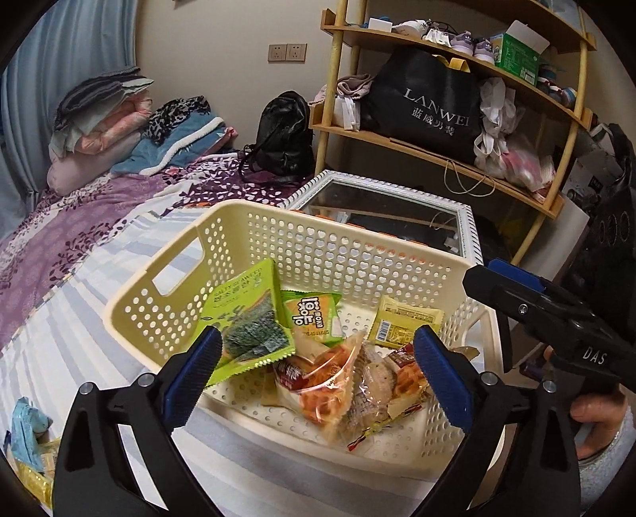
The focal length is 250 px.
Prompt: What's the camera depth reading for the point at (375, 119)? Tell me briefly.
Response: Depth: 24 inches.

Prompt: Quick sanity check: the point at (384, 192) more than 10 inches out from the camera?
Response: yes

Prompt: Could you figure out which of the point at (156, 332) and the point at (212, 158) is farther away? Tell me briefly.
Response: It would be the point at (212, 158).

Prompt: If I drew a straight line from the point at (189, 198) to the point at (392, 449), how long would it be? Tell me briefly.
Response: It's about 30 inches.

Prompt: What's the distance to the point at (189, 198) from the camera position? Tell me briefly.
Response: About 26 inches.

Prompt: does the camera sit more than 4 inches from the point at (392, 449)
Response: yes

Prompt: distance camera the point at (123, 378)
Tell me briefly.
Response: Estimated at 7 inches.

